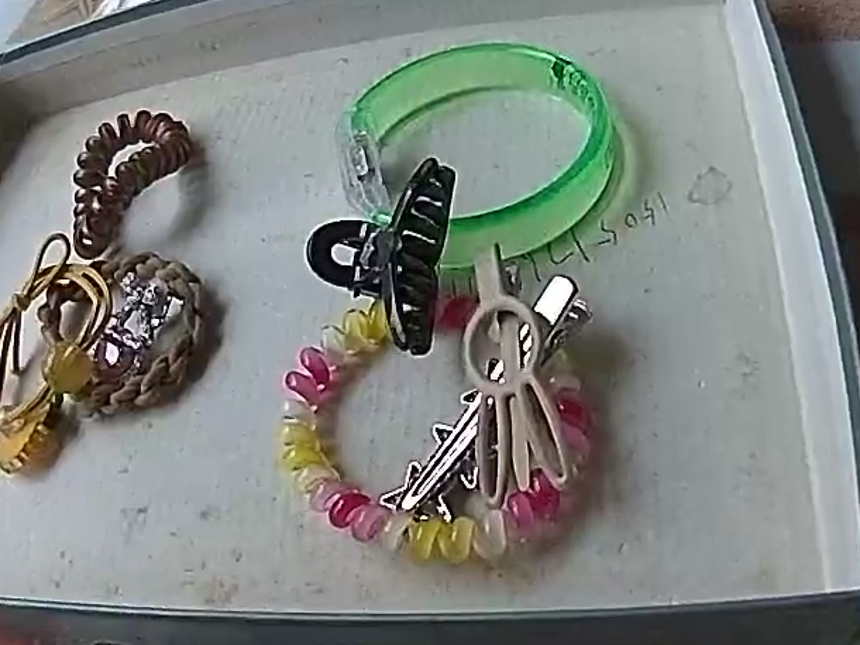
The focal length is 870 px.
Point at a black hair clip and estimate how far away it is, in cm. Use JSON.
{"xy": [389, 261], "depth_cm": 18.5}
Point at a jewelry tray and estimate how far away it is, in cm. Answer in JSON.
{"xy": [719, 528], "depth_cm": 17.2}
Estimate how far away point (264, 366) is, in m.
0.210
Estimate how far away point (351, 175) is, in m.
0.216
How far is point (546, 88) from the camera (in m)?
0.240
